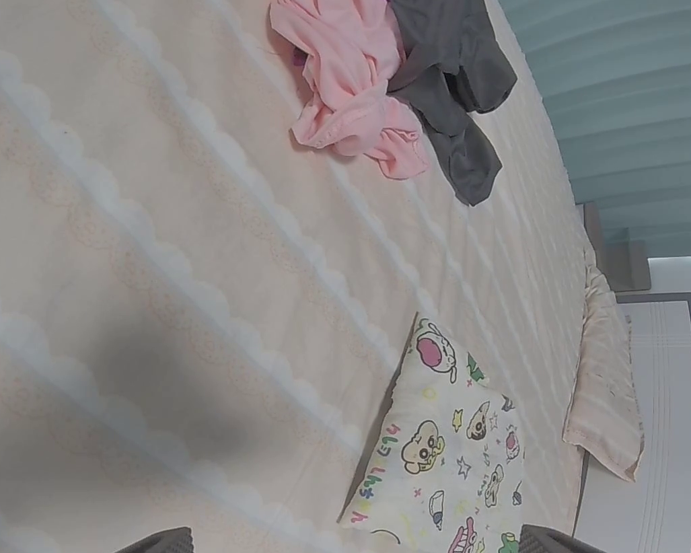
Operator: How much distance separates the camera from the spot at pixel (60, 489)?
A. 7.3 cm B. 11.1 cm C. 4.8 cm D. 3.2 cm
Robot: B
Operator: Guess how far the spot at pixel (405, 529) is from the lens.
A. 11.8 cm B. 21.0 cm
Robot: B
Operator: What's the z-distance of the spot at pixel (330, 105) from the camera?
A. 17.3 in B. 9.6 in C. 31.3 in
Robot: B
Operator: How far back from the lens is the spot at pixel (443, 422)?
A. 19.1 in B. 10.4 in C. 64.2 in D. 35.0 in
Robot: B
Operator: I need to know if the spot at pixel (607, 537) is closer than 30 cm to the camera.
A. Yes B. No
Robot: B
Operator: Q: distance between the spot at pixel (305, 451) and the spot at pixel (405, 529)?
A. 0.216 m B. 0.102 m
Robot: B
